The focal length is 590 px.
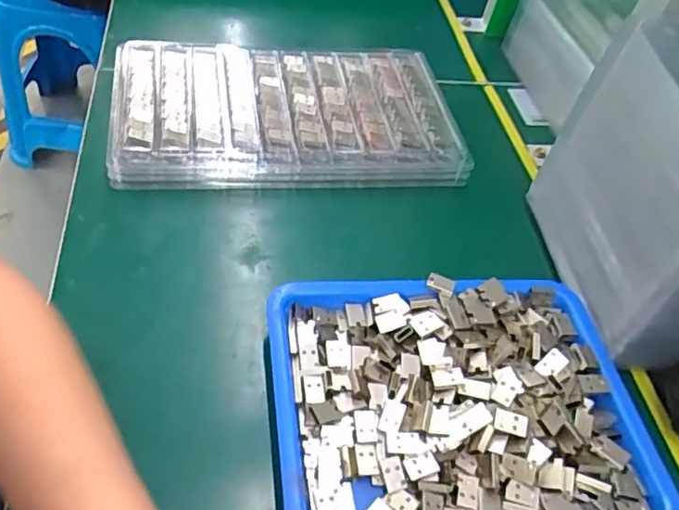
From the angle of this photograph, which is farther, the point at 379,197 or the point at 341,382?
the point at 379,197

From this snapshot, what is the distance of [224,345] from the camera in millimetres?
382

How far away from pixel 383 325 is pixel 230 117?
23.2cm

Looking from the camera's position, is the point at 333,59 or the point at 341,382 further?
the point at 333,59

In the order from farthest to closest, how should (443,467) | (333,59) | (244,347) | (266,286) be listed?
(333,59) → (266,286) → (244,347) → (443,467)

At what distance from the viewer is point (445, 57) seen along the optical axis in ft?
2.115

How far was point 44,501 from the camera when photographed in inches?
8.06

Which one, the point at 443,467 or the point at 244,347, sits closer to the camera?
the point at 443,467

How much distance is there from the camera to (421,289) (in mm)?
407

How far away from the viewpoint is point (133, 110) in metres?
0.481

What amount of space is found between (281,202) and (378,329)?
151 mm

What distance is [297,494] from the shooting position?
31.4 centimetres

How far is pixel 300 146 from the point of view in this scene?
49.5 cm

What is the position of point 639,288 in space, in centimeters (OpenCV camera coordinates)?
(18.4, 2.1, 38.9)

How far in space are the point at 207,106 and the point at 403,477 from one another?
334 millimetres

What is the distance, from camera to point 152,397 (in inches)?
14.05

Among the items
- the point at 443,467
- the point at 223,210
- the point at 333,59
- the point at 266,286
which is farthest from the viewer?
the point at 333,59

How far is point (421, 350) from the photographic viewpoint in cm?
37.9

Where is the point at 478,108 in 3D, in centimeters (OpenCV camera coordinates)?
(13.5, -14.4, 60.6)

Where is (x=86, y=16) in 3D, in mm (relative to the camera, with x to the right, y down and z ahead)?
(-528, -498, 1197)

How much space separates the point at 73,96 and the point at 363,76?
1.588 m

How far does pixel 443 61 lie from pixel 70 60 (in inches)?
57.87

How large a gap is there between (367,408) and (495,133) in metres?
0.330
